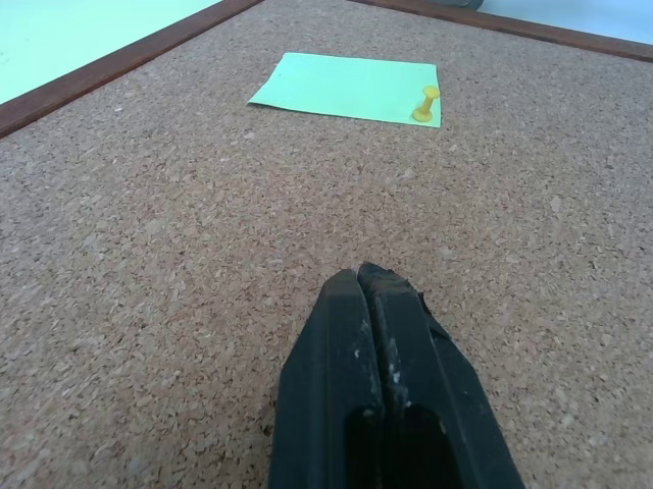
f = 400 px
What's the length of the vector from the spot at pixel <561, 104> to the yellow pushpin near <427, 103>? 0.064 meters
Does the gap between the lens and the spot at pixel <489, 198> exceed 0.08 meters? yes
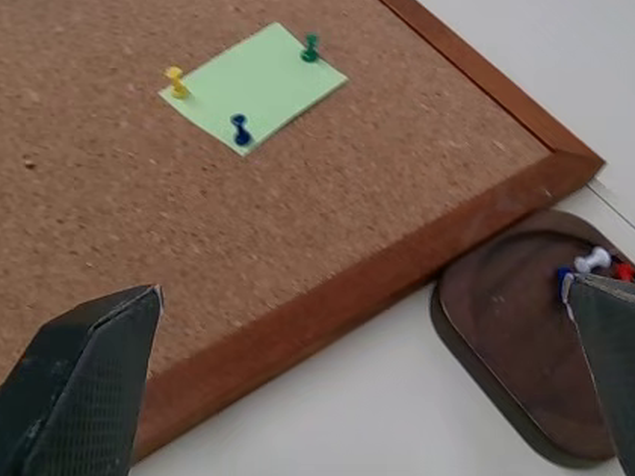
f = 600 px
What's the length of the vector from the green note near <253, 82> to the spot at pixel <375, 30>? 0.079 meters
Does the gap between the lens and the green note near <253, 82> exceed 0.4 meters? no
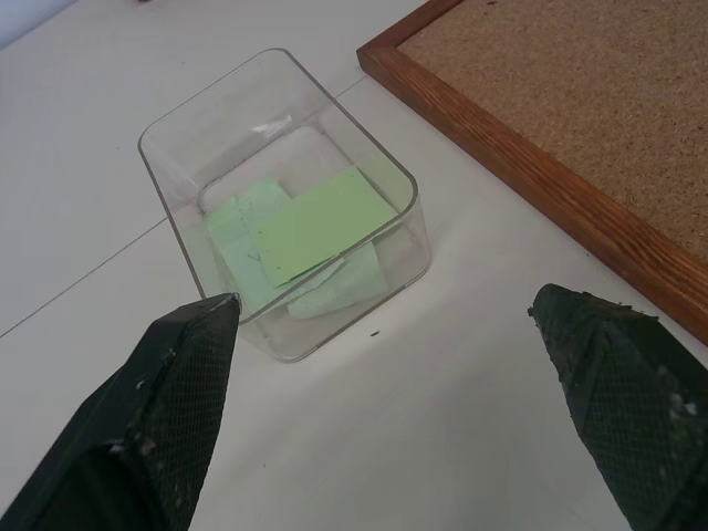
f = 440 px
What's the length of the vector from the spot at pixel <280, 176> to the spot at pixel <367, 305>? 0.108 meters
Does the gap between the lens and the spot at pixel <367, 305> exceed 0.5 meters? no
